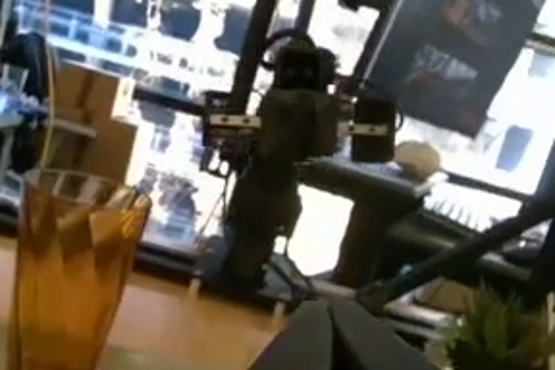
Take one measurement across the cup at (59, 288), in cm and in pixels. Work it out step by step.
Physical size ≈ 7.3 cm
Endpoints: (15, 281), (119, 299)
Size in the image = sqrt((119 - 15)^2 + (299 - 281)^2) = 106 px
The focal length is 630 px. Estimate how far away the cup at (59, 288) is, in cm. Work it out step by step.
Distance = focal length * physical size / size in the image = 630 * 7.3 / 106 = 43.4 cm
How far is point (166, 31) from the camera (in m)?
3.15
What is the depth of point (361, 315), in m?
0.10
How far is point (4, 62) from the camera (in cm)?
276.7
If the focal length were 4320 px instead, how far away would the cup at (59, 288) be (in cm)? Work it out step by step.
Distance = focal length * physical size / size in the image = 4320 * 7.3 / 106 = 297.5 cm
